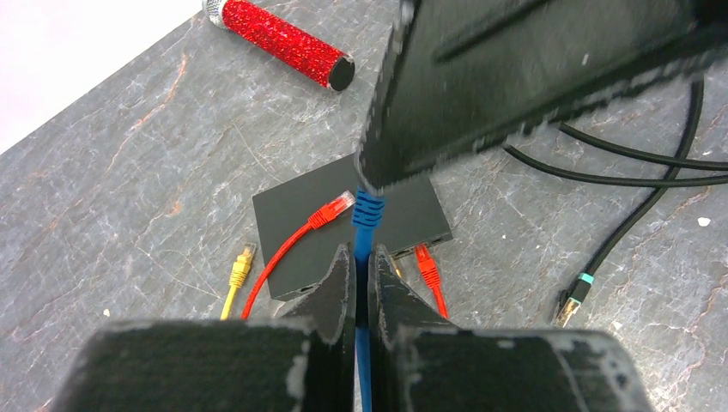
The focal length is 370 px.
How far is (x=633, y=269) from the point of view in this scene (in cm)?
26.6

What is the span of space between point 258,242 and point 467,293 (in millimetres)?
199

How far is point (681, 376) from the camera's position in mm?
239

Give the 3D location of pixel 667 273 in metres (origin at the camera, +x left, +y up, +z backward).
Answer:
(-0.210, -0.046, -0.260)

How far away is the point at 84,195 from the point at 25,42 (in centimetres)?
20.3

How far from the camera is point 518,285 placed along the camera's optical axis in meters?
0.284

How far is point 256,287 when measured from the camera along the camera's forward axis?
0.310 m

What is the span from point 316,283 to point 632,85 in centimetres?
26.9

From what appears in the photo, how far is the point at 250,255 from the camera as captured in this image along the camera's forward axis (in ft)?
1.146

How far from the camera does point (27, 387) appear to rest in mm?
381

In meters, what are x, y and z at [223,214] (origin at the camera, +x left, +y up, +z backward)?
(0.151, -0.007, -0.384)

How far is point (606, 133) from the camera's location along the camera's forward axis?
0.303 metres

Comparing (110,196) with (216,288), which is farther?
(110,196)

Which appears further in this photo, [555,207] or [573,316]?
[555,207]

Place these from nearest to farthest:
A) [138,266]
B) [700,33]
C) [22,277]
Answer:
[700,33]
[138,266]
[22,277]

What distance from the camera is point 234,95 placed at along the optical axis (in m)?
0.436

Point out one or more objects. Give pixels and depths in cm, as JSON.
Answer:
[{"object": "plug", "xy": [367, 210], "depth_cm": 12.0}]

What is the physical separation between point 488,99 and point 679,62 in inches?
1.30
